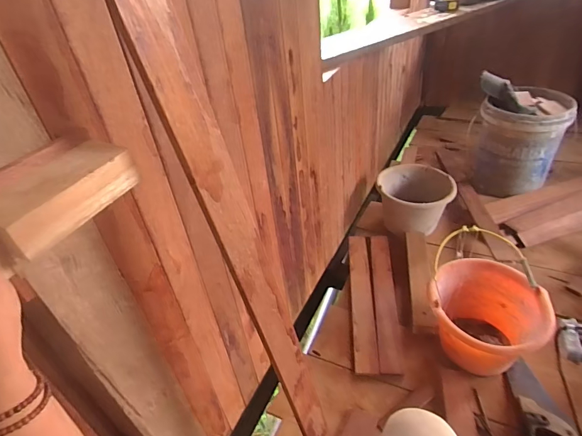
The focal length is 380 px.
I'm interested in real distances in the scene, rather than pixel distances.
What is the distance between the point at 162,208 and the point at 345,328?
762 mm

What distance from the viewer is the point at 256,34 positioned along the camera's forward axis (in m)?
0.696

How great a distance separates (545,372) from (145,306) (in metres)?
0.974

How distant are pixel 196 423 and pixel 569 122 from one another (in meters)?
1.536

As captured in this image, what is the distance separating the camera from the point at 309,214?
43.96 inches

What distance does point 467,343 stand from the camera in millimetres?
905

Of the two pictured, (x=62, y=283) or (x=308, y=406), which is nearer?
(x=62, y=283)

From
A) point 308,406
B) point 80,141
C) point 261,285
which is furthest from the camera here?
point 308,406

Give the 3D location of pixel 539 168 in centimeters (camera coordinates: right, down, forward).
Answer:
(102.0, -20.5, 157.0)

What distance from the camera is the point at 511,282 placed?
103.3 cm

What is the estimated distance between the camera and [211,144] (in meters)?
0.428

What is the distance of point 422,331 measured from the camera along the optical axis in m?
1.102

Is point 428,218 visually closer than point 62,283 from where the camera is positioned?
No

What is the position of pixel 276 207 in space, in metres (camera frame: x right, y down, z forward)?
(-0.035, -0.026, 0.908)

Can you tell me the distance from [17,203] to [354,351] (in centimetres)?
94.6

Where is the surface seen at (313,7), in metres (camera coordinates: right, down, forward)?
(0.052, -0.480, 0.871)

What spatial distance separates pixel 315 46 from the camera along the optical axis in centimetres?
92.7

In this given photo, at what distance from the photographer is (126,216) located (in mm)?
513

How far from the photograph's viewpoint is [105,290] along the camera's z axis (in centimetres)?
50.0

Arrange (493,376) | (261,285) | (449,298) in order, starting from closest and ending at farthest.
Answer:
1. (261,285)
2. (493,376)
3. (449,298)

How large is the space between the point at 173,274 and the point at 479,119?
146.2cm

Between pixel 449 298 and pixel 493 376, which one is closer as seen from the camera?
pixel 493 376

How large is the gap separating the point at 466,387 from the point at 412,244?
0.523 m
